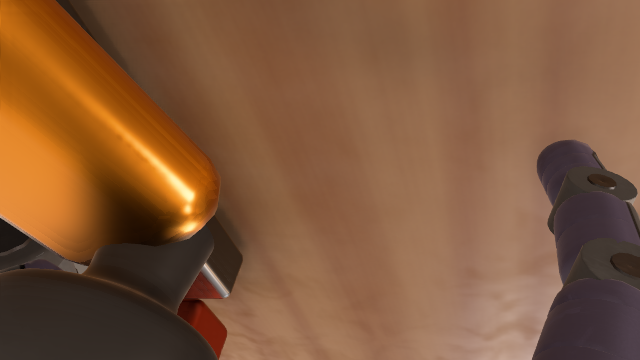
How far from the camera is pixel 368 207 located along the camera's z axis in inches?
8.53

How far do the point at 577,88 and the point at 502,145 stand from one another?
0.033m

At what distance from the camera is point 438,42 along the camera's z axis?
151 millimetres

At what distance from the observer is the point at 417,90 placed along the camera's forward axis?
0.166 metres

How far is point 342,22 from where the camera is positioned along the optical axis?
0.500ft

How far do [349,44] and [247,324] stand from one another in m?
0.246

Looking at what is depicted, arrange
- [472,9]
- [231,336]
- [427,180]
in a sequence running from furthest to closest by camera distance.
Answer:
[231,336], [427,180], [472,9]

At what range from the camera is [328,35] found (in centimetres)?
15.7

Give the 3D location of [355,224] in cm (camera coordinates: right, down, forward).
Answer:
(1.8, 2.3, 22.8)

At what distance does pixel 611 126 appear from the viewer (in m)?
0.161

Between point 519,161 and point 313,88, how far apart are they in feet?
0.290

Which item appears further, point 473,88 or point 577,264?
point 473,88

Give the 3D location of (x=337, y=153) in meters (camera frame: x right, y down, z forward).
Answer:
(0.008, -0.012, 0.196)

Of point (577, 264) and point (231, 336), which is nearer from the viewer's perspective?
point (577, 264)

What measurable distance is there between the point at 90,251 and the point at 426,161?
154mm

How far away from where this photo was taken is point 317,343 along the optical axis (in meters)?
0.335

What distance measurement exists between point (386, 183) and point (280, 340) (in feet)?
0.646

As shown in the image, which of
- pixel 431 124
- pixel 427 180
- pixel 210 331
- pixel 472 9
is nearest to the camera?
pixel 472 9

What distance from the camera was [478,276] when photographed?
0.239 m

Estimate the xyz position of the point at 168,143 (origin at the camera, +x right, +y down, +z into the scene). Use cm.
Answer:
(-1.6, -0.4, 4.8)

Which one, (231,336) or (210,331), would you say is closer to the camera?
(210,331)

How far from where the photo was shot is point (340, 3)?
0.485ft
